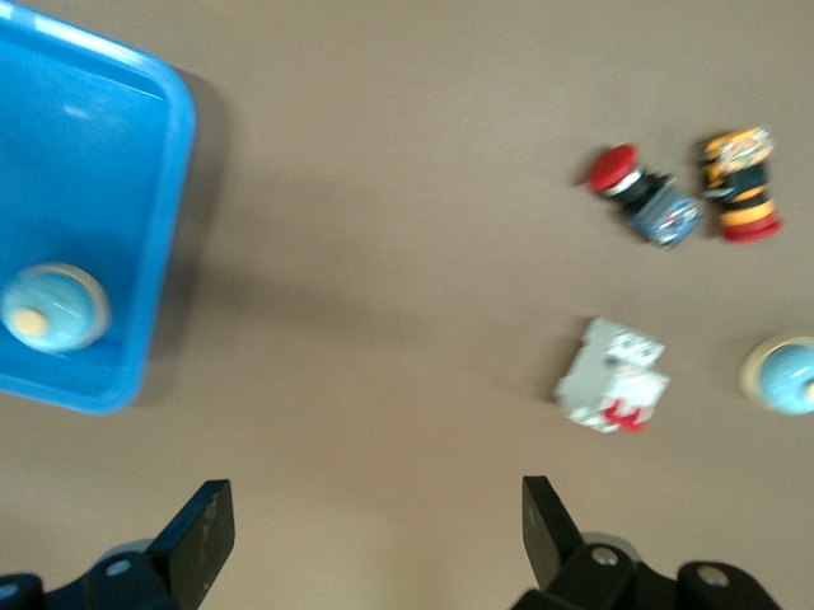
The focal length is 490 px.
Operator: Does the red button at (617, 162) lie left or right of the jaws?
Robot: right
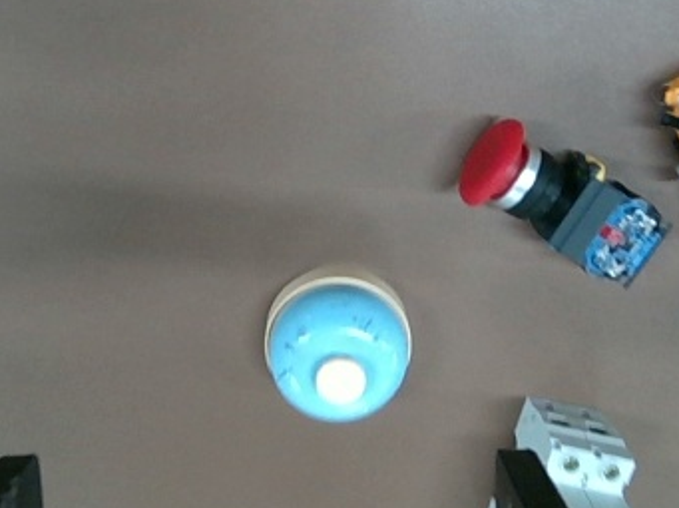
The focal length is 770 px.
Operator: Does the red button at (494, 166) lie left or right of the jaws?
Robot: right
